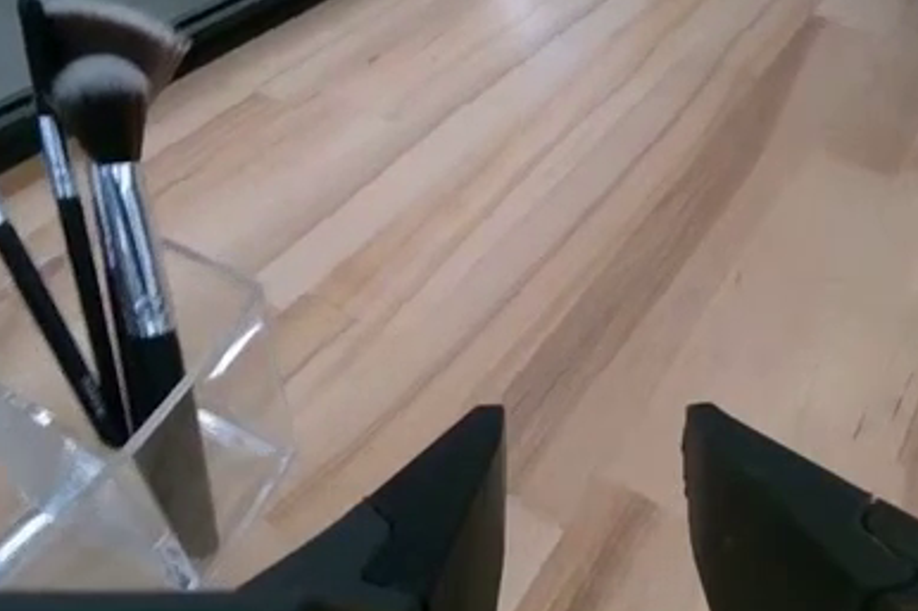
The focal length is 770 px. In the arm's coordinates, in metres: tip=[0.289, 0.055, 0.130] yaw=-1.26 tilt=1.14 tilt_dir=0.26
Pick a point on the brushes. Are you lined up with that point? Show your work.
Brushes: at (134, 253)
Going straight down, the gripper lands: below the picture
Offset right in the picture ≈ -0.109 m
Offset up in the picture ≈ 0.091 m
Picture right, in the arm's axes = (cos(yaw), sin(yaw)) = (cos(-1.26), sin(-1.26)) = (0.306, -0.952)
Picture up, in the arm's axes = (-sin(yaw), cos(yaw)) = (0.952, 0.306)
Move = offset right × picture right + offset up × picture up = -0.109 × (0.306, -0.952) + 0.091 × (0.952, 0.306) = (0.053, 0.132) m
New position = tip + move = (0.289, 0.055) + (0.053, 0.132) = (0.342, 0.187) m
Distance to move = √(0.053² + 0.132²) = 0.142 m
Lined up (within 0.02 m)? 0.142 ≥ 0.02, so no
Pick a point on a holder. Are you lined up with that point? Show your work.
Holder: at (200, 436)
Going straight down, the gripper lands: below the picture
Offset right in the picture ≈ -0.091 m
Offset up in the picture ≈ 0.063 m
Picture right, in the arm's axes = (cos(yaw), sin(yaw)) = (cos(-1.26), sin(-1.26)) = (0.306, -0.952)
Picture up, in the arm's axes = (-sin(yaw), cos(yaw)) = (0.952, 0.306)
Move = offset right × picture right + offset up × picture up = -0.091 × (0.306, -0.952) + 0.063 × (0.952, 0.306) = (0.032, 0.106) m
New position = tip + move = (0.289, 0.055) + (0.032, 0.106) = (0.321, 0.161) m
Distance to move = √(0.032² + 0.106²) = 0.111 m
Lined up (within 0.02 m)? 0.111 ≥ 0.02, so no
